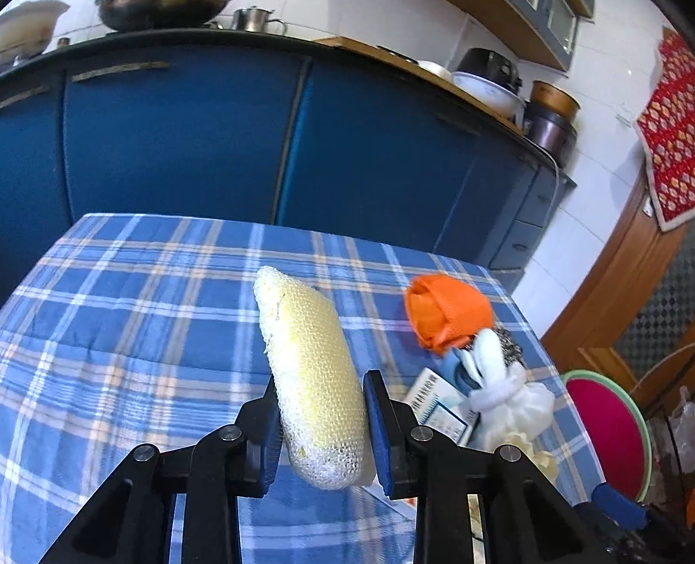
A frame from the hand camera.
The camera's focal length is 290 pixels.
Input: Would you say the point at <341, 506> or the point at <574, 372> is farther from the camera?
Output: the point at <574, 372>
Input: distance camera the point at <105, 224>
Output: 25.0 cm
Input: In three-dimensional space, how far apart are the point at <255, 216> and the point at <361, 439>?
Output: 48.1 cm
Input: Estimate, in the real 3D scene, the distance from the point at <574, 372> to the point at <105, 224>.
Output: 65.2 cm
Input: I'd like the distance from the camera to the point at <255, 216>.
Output: 50.4 cm
Input: Distance from camera to the point at <361, 439> minus distance to the point at <199, 473>: what is it?
Output: 3.4 cm
Input: Could you estimate how far the point at <125, 251> is from the camera?
Output: 22.7 cm
